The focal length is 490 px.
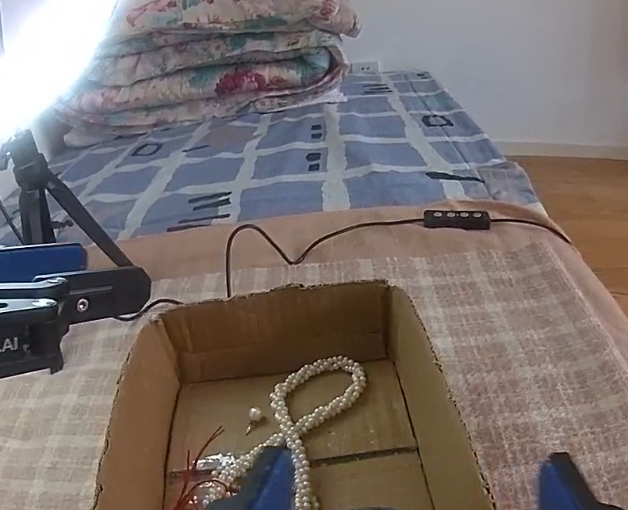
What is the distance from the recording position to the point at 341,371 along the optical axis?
322 mm

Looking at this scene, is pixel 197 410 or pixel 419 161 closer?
pixel 197 410

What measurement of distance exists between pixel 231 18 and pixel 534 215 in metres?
0.77

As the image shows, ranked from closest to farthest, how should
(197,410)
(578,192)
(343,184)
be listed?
1. (197,410)
2. (343,184)
3. (578,192)

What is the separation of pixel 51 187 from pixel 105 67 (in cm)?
77.6

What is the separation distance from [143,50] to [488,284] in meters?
0.96

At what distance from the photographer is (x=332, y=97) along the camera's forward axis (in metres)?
1.12

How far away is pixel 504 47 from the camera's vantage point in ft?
4.63

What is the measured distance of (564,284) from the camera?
1.228 ft

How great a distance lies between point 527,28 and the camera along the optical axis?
4.490ft

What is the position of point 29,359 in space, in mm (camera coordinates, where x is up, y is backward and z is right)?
(-26, -122, -83)

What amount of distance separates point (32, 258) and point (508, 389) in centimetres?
28.9

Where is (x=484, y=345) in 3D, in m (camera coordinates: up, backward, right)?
(-0.065, -0.332, 0.123)

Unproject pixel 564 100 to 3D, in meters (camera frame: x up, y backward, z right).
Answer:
(0.566, -1.476, 0.830)

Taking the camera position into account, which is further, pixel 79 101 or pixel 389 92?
pixel 389 92

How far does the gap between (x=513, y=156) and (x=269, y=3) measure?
3.423 feet

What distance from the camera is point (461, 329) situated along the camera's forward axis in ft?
1.16

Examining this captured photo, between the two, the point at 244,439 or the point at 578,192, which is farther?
the point at 578,192

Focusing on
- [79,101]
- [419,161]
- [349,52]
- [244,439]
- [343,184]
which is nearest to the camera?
[244,439]

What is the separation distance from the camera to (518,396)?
0.930ft

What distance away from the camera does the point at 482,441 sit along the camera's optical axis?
0.854 ft

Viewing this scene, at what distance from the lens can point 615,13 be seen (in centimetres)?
128.3

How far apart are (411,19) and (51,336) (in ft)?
5.02
